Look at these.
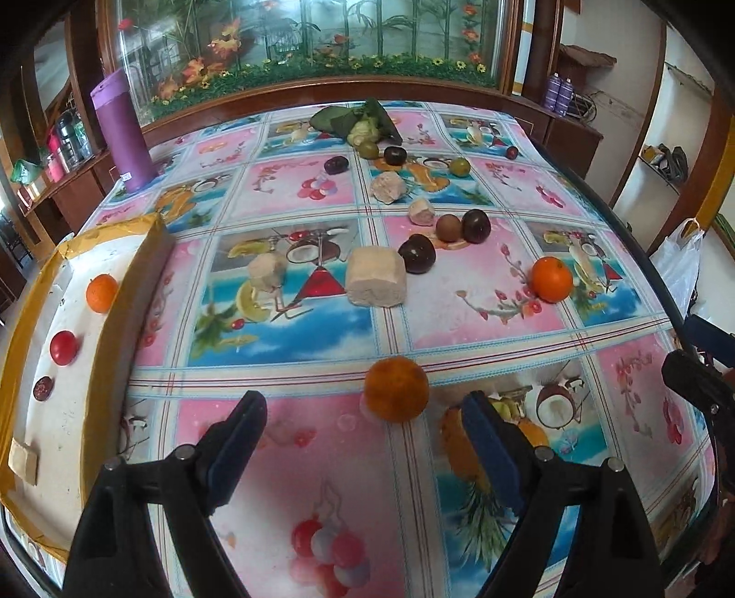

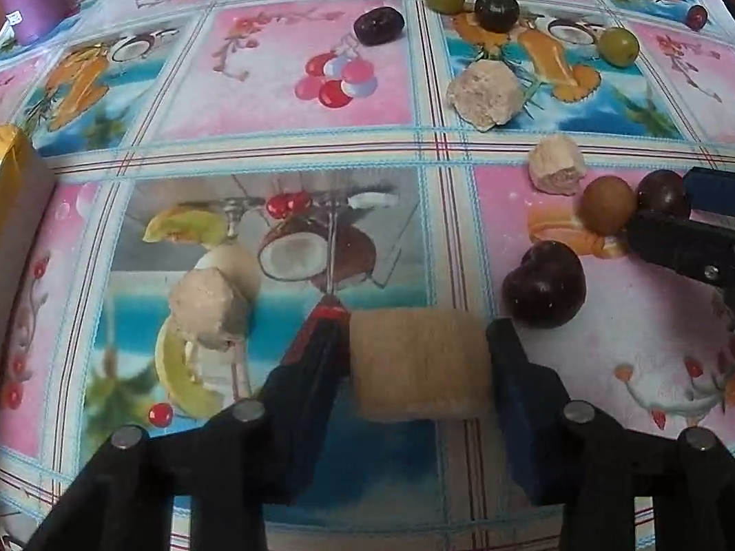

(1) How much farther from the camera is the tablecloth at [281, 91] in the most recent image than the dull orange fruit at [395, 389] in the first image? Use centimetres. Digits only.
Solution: 6.5
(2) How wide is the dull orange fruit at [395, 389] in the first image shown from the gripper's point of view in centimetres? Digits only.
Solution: 3.2
